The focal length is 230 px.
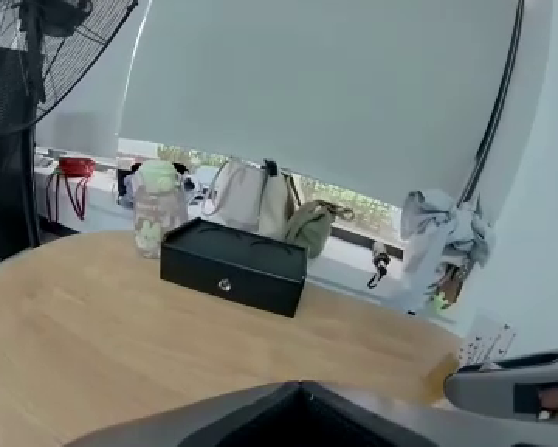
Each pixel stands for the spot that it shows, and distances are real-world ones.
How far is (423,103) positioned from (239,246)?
986 millimetres

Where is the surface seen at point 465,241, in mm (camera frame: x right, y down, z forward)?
(615, 35, 643)

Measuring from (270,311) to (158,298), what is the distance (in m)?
0.18

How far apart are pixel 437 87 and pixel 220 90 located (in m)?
0.93

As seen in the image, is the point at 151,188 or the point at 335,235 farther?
the point at 335,235

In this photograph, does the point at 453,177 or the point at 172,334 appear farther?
the point at 453,177

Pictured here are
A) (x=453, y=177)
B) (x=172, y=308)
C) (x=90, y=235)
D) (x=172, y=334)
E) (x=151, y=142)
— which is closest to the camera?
(x=172, y=334)

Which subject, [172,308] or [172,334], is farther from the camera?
[172,308]

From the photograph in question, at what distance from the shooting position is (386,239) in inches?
43.49

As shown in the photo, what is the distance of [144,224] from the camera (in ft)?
1.36

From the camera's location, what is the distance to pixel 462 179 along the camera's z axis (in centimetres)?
90.6

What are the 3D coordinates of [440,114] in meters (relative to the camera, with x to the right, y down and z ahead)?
(0.675, -0.501, 0.864)

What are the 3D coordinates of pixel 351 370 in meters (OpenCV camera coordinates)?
(0.099, 0.202, 0.274)

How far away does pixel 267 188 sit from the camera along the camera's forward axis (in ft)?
2.70

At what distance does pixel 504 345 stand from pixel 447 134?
3.122 ft

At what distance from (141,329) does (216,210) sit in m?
0.70

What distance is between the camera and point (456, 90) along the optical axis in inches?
32.42

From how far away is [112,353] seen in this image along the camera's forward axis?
0.22m

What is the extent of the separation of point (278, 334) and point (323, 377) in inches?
3.69

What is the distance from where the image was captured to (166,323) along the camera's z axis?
11.42 inches

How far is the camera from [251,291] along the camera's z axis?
1.178 feet

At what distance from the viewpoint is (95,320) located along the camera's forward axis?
0.26m

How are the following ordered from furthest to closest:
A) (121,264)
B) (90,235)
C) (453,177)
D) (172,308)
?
1. (453,177)
2. (90,235)
3. (121,264)
4. (172,308)
